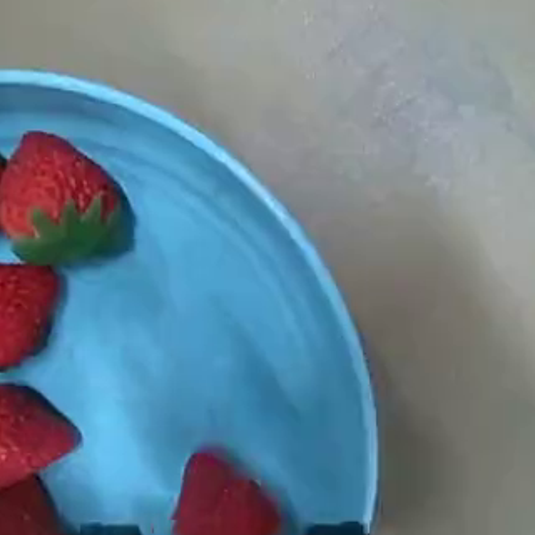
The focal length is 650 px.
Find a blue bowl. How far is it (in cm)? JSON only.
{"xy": [211, 336], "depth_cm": 18.8}
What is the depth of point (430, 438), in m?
0.19
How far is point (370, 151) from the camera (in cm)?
17.5
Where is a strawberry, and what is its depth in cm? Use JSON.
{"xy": [57, 199], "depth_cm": 16.0}
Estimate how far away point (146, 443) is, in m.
0.20
